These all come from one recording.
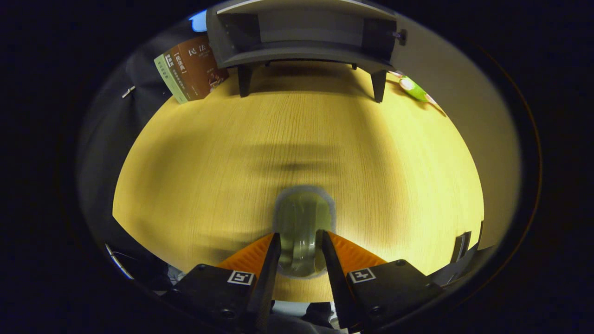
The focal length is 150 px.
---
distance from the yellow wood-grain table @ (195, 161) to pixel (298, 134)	20 centimeters
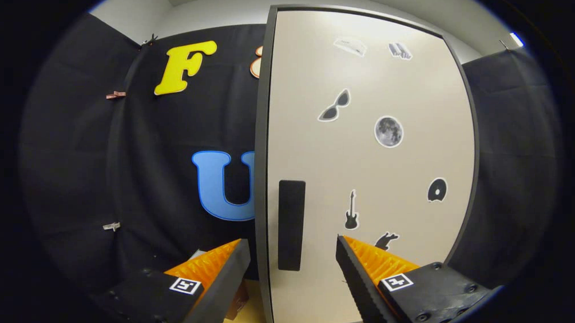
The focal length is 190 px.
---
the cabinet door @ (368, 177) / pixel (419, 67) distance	23 centimeters
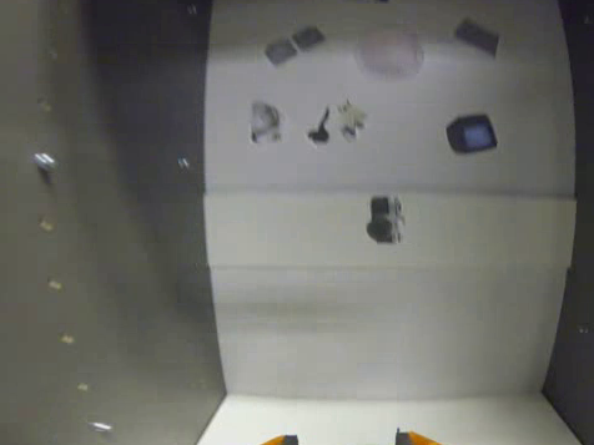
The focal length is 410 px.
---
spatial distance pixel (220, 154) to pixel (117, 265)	17 centimeters
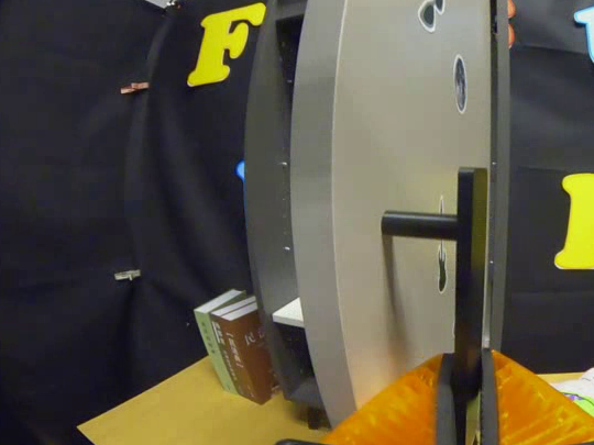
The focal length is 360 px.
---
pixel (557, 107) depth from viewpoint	69 centimeters
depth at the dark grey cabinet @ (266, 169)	58 centimeters
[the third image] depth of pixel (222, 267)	38 centimeters
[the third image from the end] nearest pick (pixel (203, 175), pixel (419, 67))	pixel (419, 67)
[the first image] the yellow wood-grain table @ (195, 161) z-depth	23 centimeters
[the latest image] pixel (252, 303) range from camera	78 centimeters
